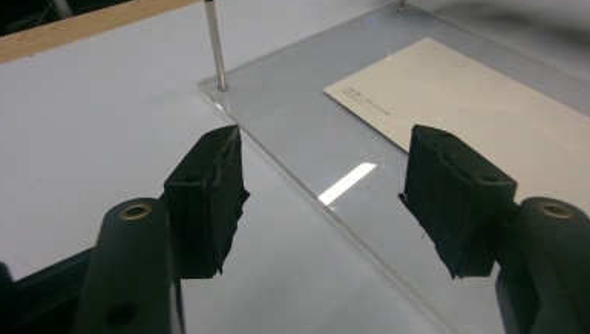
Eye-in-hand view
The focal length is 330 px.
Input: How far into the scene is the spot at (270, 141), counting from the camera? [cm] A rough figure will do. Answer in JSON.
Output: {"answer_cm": 22}
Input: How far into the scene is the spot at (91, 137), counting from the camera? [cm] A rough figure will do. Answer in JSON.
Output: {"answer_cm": 23}
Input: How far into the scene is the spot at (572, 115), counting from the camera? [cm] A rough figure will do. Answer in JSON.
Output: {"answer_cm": 24}
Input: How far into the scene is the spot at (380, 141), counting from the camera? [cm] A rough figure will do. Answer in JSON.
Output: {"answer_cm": 22}
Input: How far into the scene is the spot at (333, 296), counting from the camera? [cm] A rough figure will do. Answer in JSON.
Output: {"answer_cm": 16}
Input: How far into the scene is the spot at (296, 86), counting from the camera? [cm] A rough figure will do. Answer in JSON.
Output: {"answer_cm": 26}
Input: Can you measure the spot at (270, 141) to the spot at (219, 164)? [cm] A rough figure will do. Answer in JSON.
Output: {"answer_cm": 14}
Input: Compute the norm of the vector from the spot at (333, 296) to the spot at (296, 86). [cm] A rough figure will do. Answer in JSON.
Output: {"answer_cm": 17}
